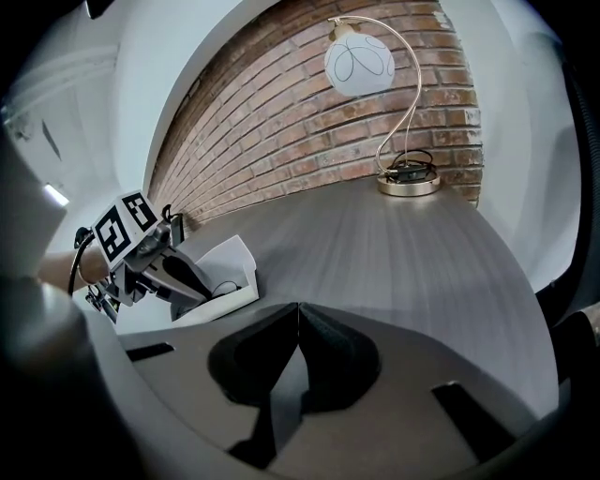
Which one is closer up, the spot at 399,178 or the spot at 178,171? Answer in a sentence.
The spot at 399,178 is nearer the lens.
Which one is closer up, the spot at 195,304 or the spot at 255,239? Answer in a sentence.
The spot at 195,304 is nearer the lens.
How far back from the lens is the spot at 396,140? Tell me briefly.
31.7 cm, roughly.
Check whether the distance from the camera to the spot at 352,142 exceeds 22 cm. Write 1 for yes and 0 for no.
1
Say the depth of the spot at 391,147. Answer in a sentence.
The spot at 391,147 sits about 33.6 cm away.
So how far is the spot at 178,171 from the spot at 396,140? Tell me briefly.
approx 127.1 cm
